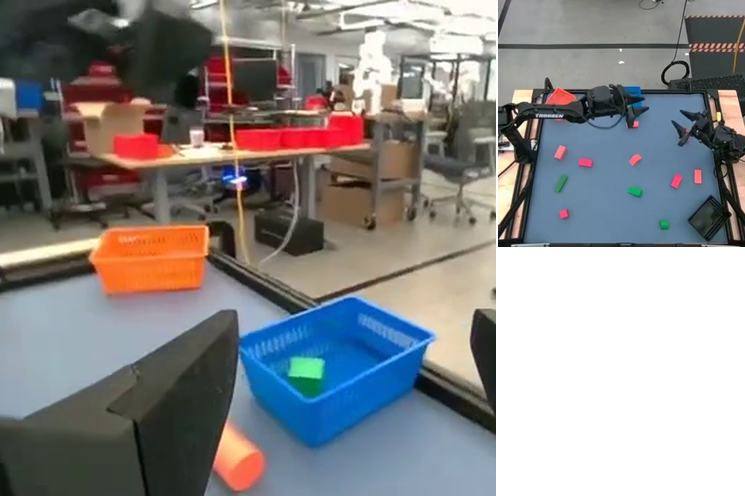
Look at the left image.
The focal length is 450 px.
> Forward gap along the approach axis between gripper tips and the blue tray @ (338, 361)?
11.2 in
